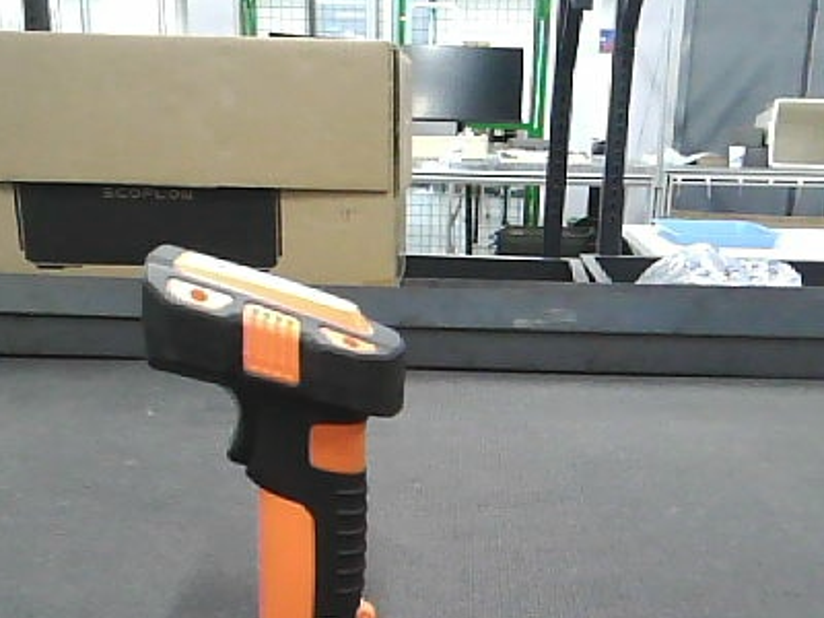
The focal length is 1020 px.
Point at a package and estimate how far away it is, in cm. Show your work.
Location: (44, 153)
Edge pixels: (136, 270), (141, 35)
Size in pixels = sqrt((141 - 136)^2 + (270 - 35)^2) = 235 px
Actual size: about 21.9 cm
Depth = focal length * actual size / size in pixels = 1020 * 21.9 / 235 = 95.1 cm
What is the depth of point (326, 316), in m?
0.40
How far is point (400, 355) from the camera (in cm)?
39.9
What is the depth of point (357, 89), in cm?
96.8
